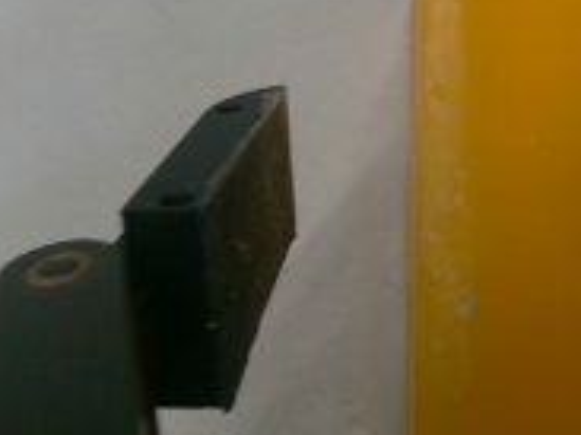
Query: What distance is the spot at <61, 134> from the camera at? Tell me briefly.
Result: About 15.7 centimeters from the camera.
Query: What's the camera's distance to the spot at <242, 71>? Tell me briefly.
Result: About 15.2 centimeters from the camera.
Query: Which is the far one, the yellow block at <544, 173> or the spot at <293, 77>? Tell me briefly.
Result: The spot at <293, 77>.
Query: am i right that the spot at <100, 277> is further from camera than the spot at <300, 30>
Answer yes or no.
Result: no
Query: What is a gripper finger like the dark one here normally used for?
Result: It is normally used for grasping and holding objects.
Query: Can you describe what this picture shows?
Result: A dark gripper finger with holes in its top reaches in from the left over a pale surface, with a smooth yellow-orange object along the right side.
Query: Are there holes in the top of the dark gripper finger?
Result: Yes, there are holes in its top face.
